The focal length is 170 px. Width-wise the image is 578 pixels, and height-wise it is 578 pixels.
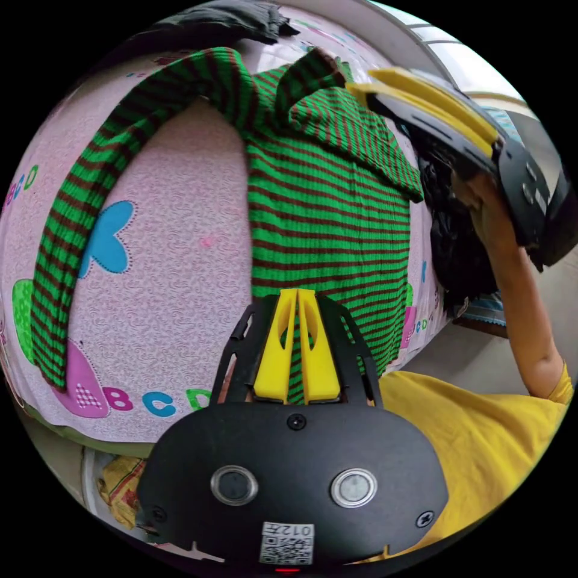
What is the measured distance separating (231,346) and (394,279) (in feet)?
0.979

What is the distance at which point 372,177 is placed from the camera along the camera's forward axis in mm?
222

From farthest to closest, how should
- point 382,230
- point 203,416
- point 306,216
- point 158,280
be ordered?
1. point 382,230
2. point 306,216
3. point 158,280
4. point 203,416

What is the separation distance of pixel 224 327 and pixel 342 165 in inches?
10.15

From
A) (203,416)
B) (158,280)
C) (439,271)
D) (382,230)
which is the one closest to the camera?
(203,416)

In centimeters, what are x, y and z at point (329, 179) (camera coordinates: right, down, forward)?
(4.8, -14.6, 18.5)

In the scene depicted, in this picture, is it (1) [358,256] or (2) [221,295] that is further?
(1) [358,256]

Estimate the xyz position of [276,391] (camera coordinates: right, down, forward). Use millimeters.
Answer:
(-6, 40, 62)

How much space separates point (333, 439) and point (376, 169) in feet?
1.070

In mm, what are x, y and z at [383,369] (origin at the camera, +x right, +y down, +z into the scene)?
(202, 167, 322)

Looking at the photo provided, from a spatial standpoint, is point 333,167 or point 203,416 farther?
point 333,167

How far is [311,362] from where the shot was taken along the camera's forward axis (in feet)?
0.243

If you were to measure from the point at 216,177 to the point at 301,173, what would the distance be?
0.311 ft

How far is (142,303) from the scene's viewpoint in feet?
0.397

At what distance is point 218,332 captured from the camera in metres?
0.161

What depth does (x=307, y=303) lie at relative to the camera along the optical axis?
0.111 meters

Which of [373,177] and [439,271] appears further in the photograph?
[439,271]

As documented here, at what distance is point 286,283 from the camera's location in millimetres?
181

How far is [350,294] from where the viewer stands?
0.234 m

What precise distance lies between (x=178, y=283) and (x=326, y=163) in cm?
22.3

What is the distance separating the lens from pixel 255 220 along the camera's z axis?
0.151 meters

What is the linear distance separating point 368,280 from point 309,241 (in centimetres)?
12.5

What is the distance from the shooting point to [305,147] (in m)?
0.160
